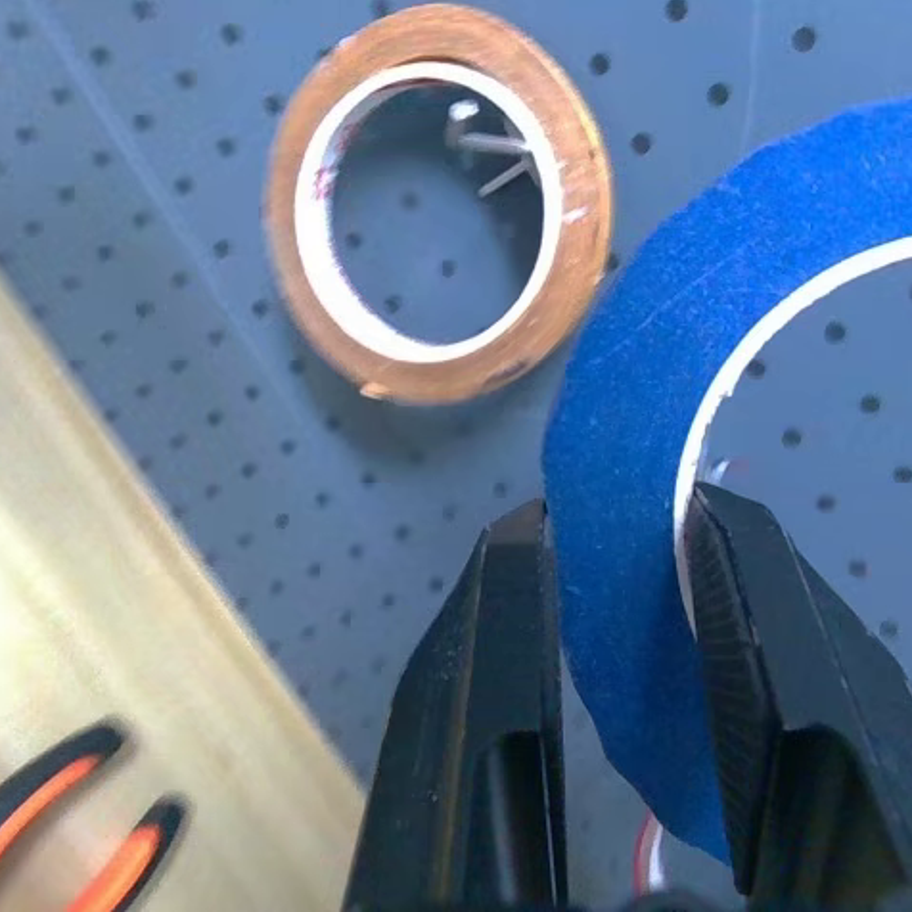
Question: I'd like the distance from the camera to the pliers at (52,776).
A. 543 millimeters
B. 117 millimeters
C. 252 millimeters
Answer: C. 252 millimeters

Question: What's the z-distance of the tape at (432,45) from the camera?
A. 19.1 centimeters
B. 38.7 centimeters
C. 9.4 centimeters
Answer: A. 19.1 centimeters

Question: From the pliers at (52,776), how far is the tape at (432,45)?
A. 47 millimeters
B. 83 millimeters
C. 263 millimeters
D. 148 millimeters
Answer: C. 263 millimeters

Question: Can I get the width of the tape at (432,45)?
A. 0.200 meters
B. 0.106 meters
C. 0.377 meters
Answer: B. 0.106 meters

